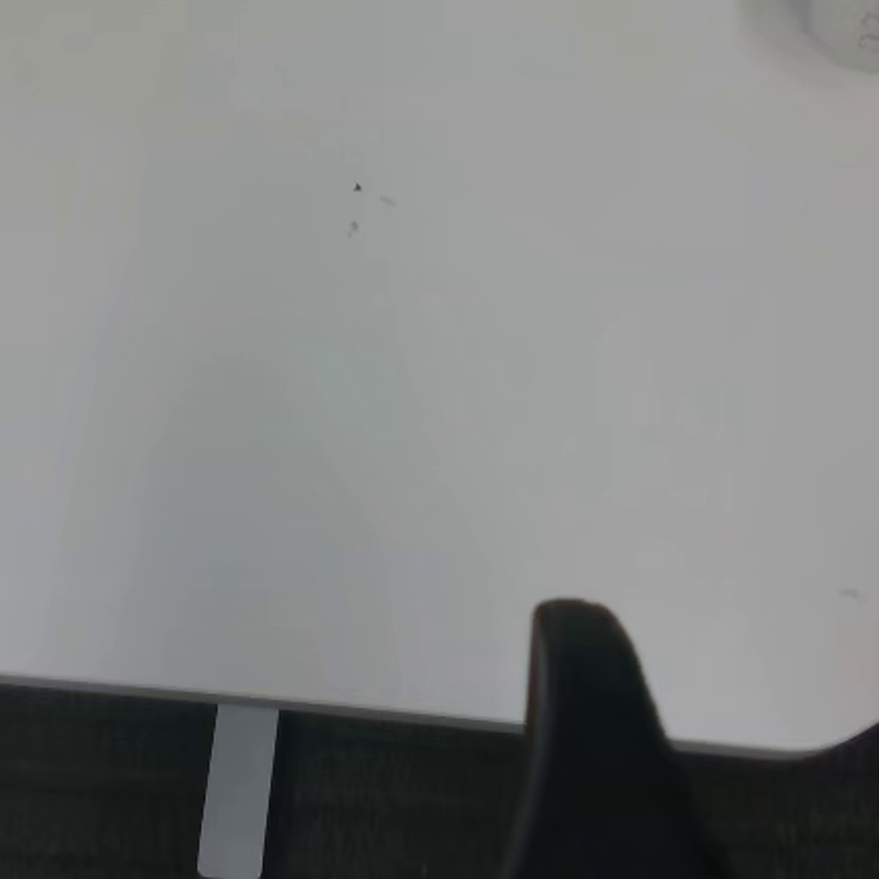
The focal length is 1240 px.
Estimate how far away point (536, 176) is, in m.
0.581
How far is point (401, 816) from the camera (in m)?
1.360
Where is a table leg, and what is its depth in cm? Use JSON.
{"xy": [230, 847], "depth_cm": 132.9}
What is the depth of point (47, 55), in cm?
62.3
